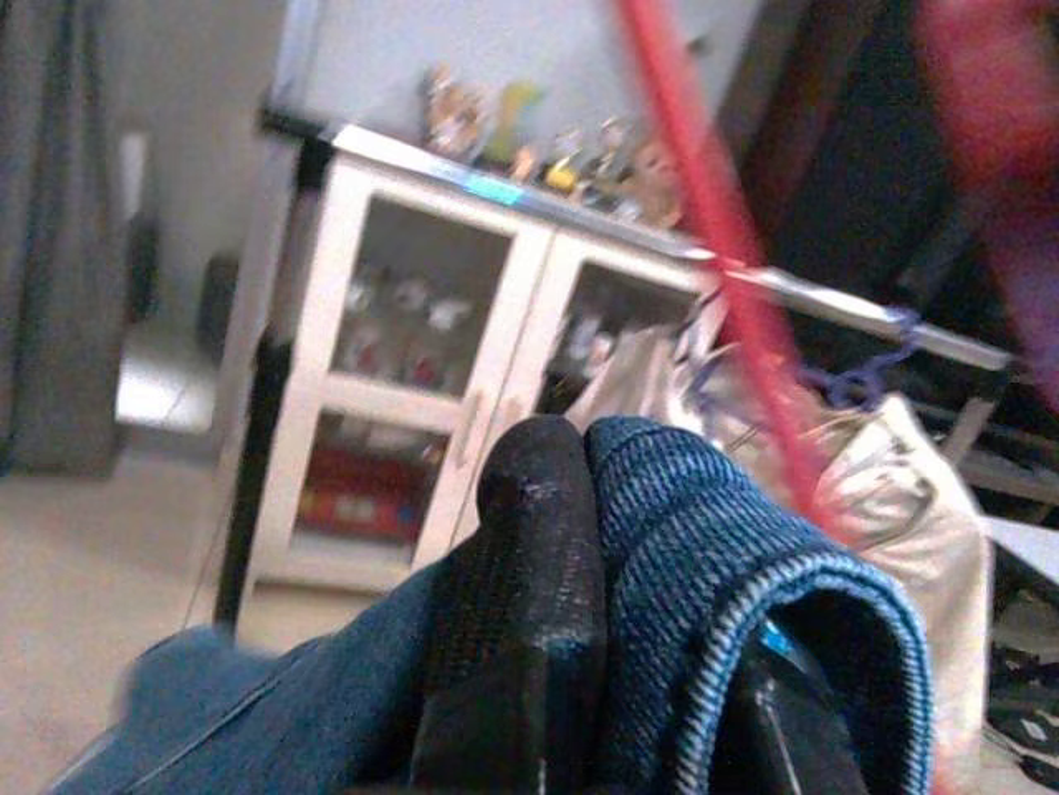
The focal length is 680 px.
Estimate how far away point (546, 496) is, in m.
0.07
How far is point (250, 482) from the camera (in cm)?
57.6
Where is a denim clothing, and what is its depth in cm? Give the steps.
Location: (704, 555)
Edges: (609, 607), (909, 607)
Apparent size = 909 − 609 = 300 px
Real size ≈ 2.8 cm
Distance = focal length × real size / apparent size = 680 × 2.8 / 300 = 6.3 cm
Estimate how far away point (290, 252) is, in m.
0.50
